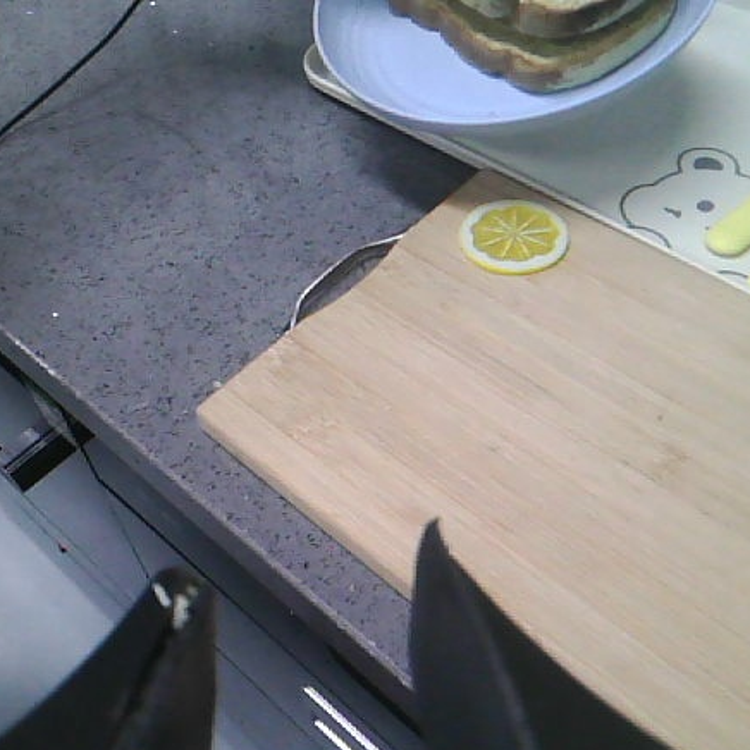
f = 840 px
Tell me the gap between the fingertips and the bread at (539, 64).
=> 444 mm
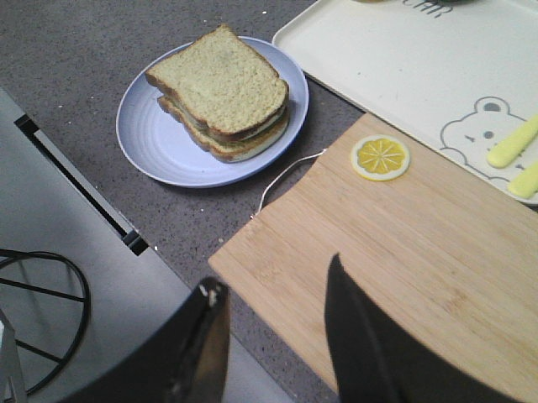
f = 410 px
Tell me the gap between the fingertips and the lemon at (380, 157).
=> 331 mm
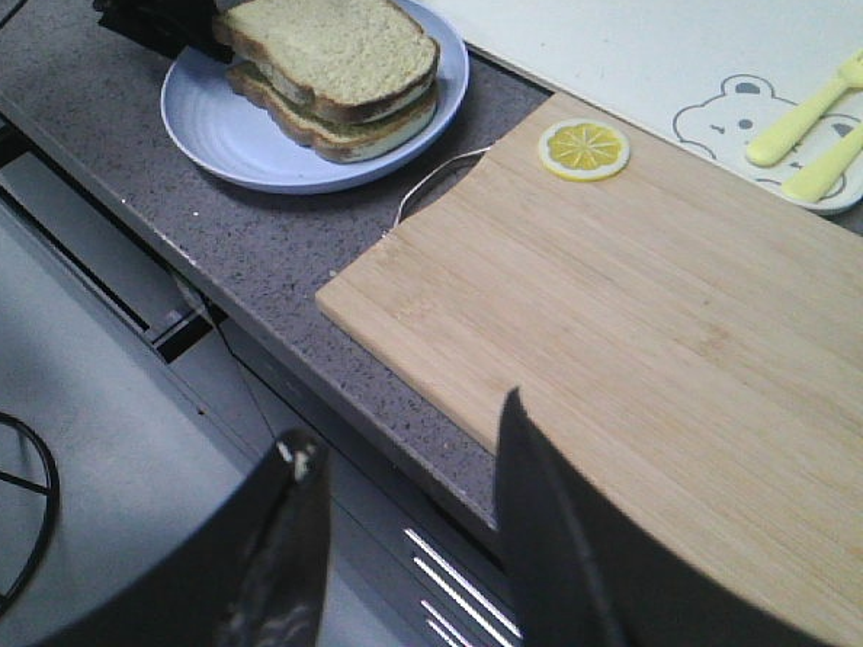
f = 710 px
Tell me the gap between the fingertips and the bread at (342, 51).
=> 420 mm
